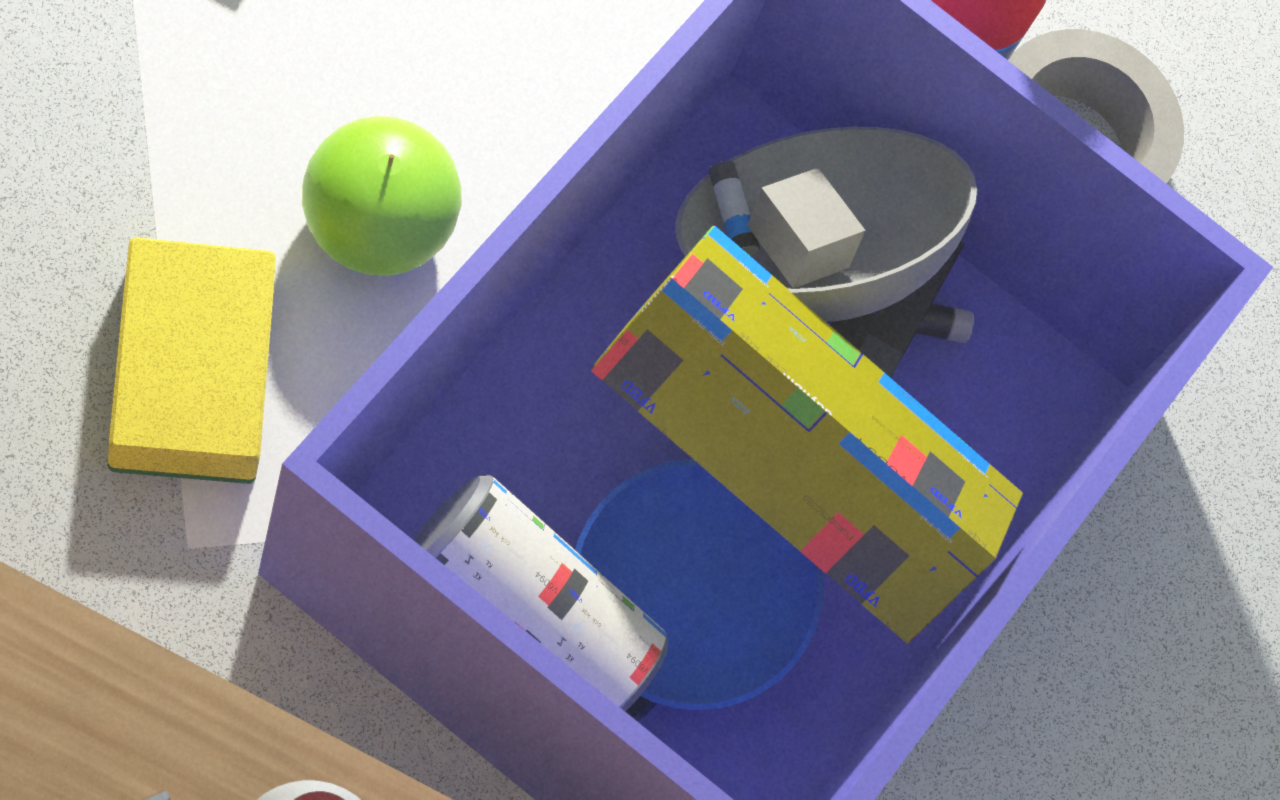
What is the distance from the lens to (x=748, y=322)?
4.379 feet

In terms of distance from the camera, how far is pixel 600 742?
128.0cm

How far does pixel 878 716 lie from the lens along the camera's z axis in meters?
1.46

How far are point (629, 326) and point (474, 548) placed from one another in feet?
0.42

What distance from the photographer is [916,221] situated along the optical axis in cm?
147.7

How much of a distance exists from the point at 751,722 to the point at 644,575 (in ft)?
0.31

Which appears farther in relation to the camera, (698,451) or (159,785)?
(698,451)

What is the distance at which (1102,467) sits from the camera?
1348 mm

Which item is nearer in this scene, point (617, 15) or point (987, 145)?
point (987, 145)

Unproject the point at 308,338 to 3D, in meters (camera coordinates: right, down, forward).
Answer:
(-0.172, -0.032, 1.477)

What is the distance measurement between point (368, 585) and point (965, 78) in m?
0.40

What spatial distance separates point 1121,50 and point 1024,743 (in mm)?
391

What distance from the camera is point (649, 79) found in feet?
4.51

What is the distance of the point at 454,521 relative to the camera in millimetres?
1316

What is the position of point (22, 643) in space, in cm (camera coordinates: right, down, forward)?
(-24.8, 9.8, 114.2)

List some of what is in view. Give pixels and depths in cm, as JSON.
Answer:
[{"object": "block", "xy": [805, 227], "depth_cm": 142.9}, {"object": "sponge", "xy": [192, 361], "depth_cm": 142.1}]

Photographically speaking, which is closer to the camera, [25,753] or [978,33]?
[25,753]

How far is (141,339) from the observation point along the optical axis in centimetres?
142.0
